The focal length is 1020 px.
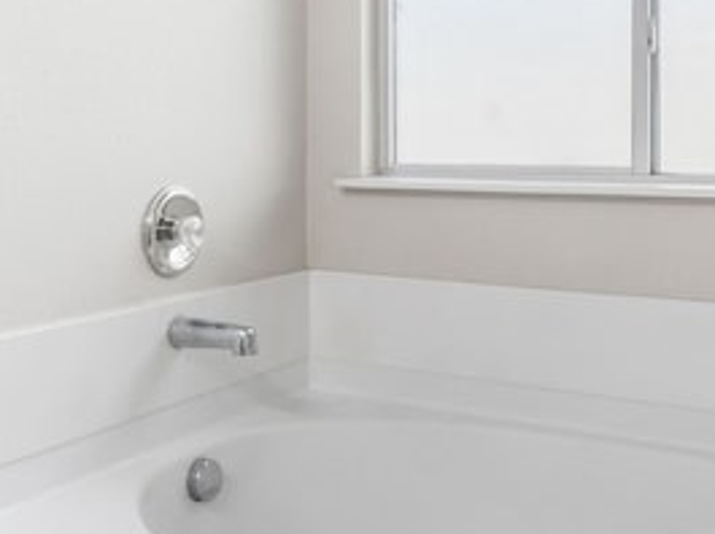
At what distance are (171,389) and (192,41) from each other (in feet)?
2.27

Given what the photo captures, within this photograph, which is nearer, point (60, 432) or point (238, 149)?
point (60, 432)

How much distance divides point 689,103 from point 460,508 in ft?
3.05

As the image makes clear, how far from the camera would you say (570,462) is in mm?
1999

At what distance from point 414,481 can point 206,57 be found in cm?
95

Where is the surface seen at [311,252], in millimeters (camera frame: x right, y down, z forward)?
(-113, -39, 2445)

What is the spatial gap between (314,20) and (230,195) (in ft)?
1.67

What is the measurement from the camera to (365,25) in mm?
2316

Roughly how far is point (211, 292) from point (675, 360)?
926 mm

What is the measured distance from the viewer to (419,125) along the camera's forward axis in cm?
238

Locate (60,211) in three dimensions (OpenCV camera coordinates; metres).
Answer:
(-0.51, -0.10, 1.72)

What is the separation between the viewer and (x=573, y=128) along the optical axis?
2211 mm

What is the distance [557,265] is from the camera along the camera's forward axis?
7.10ft

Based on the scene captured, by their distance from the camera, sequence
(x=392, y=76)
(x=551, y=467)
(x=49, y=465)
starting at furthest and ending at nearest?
(x=392, y=76)
(x=551, y=467)
(x=49, y=465)

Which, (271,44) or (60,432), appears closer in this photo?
(60,432)

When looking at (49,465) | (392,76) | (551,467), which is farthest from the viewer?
(392,76)

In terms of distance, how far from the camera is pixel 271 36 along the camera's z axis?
2.25 m

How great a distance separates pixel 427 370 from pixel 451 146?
20.1 inches

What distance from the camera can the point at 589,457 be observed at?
1985 mm

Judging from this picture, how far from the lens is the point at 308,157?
2411 mm

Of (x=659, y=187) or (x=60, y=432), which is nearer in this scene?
(x=60, y=432)

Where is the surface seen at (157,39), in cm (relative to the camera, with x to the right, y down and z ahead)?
(-39, -44, 191)

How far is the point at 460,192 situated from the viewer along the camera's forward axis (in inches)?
88.1
